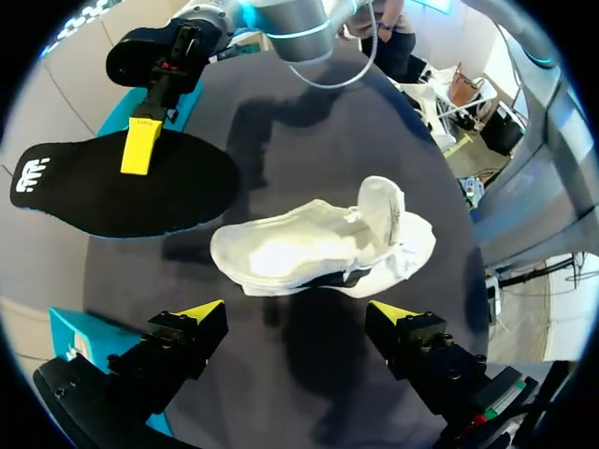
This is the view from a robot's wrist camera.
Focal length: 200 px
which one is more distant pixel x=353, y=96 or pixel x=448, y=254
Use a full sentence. Of pixel x=353, y=96 and pixel x=448, y=254, the more distant from the viewpoint is pixel x=353, y=96.
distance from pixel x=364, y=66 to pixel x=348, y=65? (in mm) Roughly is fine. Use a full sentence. distance from pixel x=364, y=66 to pixel x=348, y=65 is roughly 63 millimetres
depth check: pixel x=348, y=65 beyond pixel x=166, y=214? yes
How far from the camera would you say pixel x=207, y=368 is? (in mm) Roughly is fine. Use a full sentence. Pixel x=207, y=368 lies at roughly 231 millimetres from the camera.
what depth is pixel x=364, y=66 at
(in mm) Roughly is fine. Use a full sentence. Looking through the camera, pixel x=364, y=66 is about 511 millimetres away.
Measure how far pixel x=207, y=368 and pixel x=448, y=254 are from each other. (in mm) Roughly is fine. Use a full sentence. The estimated distance from pixel x=448, y=254 to pixel x=207, y=368 is 441 millimetres.
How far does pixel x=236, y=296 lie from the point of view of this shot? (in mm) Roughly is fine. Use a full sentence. Pixel x=236, y=296 sits 273 millimetres from the camera.
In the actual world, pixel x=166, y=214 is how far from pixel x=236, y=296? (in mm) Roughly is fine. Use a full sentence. The segment joining pixel x=166, y=214 and pixel x=236, y=296 has a length of 194 millimetres.
